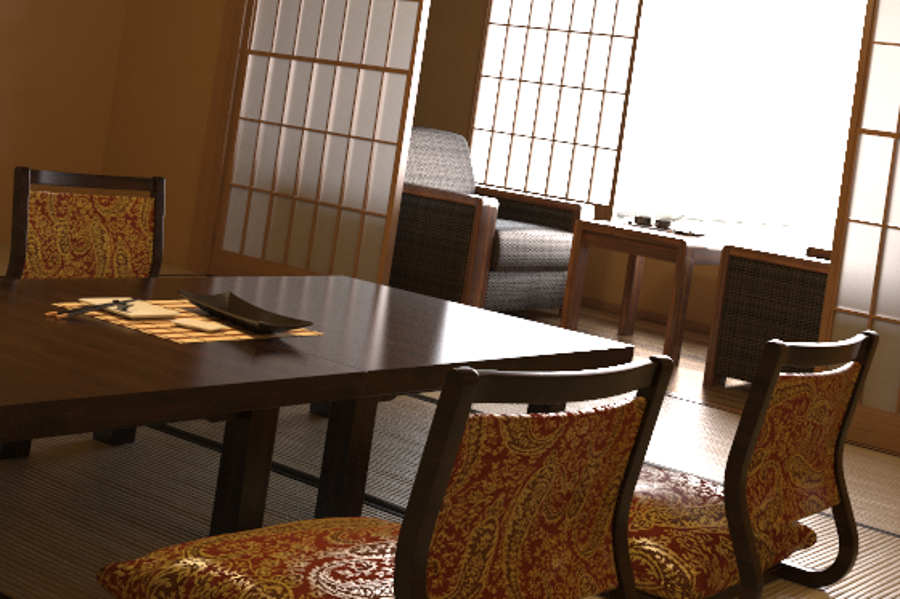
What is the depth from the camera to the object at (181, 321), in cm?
301.0
